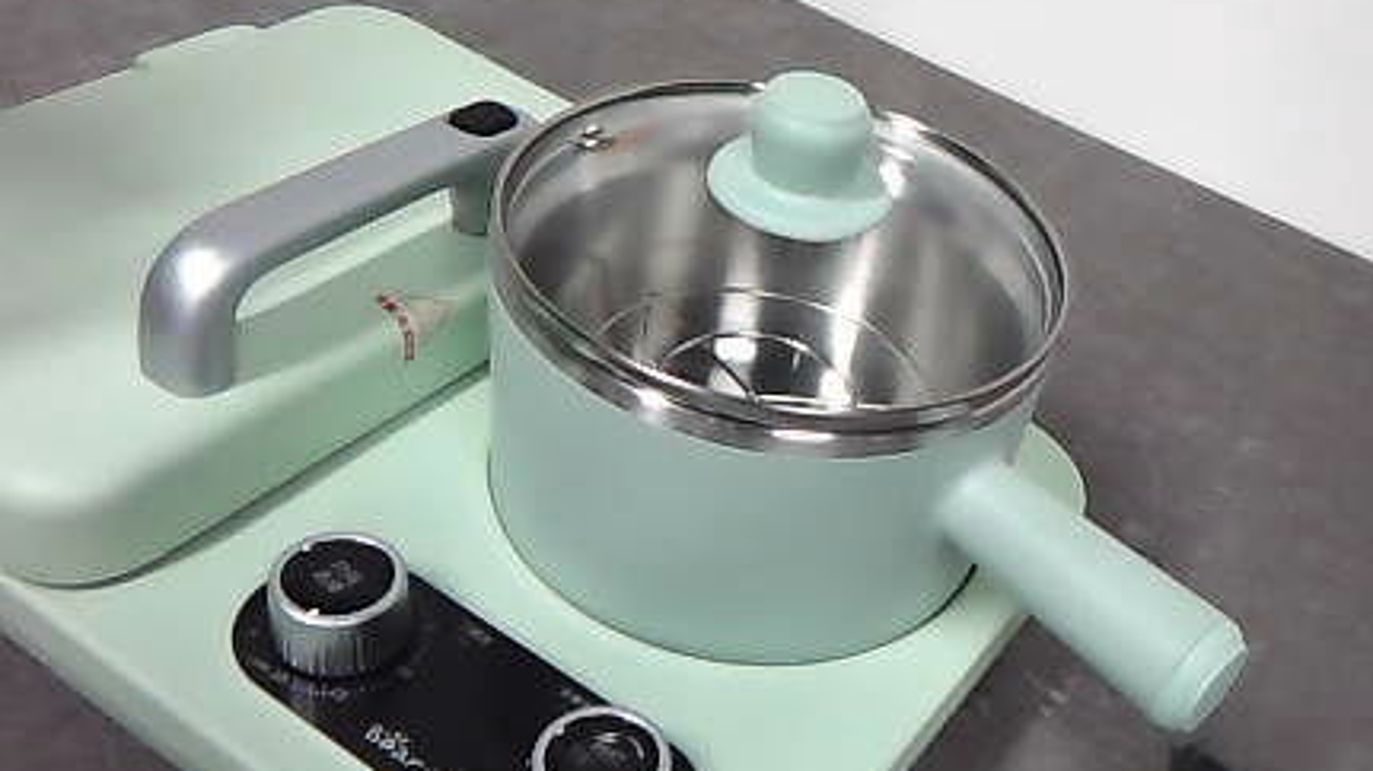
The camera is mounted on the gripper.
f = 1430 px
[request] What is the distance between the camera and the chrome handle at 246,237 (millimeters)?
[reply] 372 mm
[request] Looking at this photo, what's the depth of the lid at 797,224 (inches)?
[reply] 14.3 in
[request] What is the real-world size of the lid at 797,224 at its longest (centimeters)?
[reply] 15.3 cm
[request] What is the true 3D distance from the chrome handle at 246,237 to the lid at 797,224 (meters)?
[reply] 0.143 m
